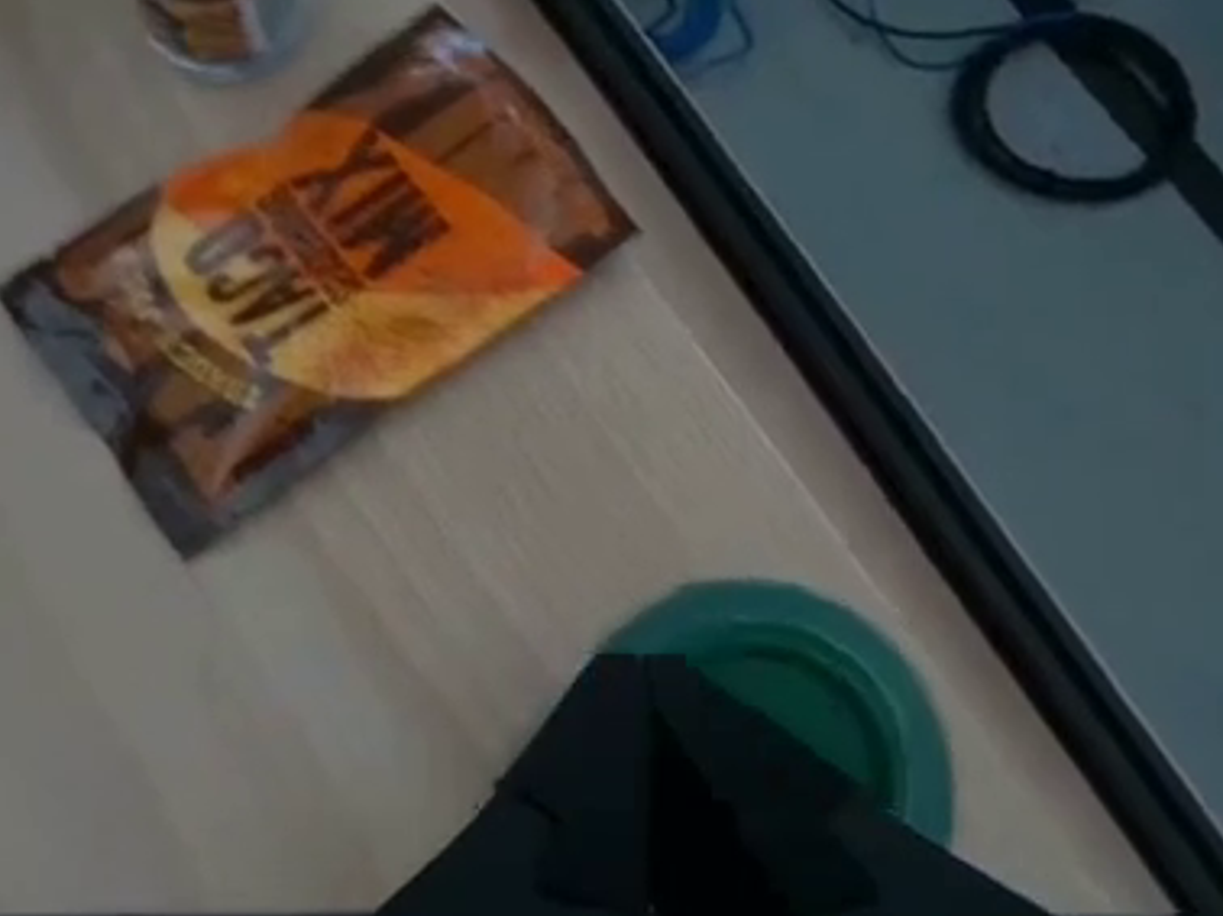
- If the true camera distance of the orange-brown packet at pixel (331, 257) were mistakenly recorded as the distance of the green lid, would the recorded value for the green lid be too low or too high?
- too high
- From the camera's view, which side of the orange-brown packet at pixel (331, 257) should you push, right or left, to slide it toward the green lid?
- left
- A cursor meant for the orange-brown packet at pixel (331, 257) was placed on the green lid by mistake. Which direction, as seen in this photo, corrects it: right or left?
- left
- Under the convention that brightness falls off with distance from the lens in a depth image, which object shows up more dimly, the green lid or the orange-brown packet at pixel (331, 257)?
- the orange-brown packet
